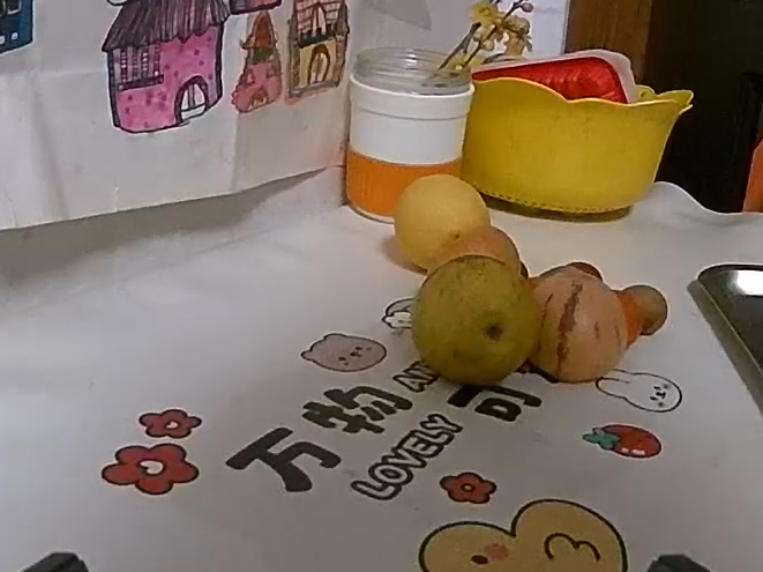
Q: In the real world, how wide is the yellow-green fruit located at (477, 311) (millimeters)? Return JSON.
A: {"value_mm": 50}
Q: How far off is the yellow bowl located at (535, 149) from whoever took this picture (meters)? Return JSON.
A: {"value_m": 0.575}
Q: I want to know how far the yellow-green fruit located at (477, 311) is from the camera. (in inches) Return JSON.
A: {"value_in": 12.8}
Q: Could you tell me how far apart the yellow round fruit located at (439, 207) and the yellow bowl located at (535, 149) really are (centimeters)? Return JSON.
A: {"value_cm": 15.4}
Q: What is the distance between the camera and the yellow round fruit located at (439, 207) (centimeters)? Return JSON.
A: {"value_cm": 45.9}
